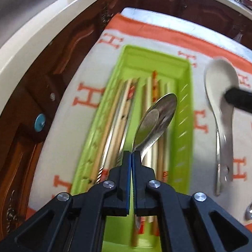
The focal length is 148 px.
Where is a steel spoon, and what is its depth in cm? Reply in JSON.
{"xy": [157, 117], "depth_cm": 15.5}
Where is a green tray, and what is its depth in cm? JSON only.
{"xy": [131, 54], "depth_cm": 24.0}
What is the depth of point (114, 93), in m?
0.21
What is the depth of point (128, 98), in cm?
22.3
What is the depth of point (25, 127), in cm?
21.9
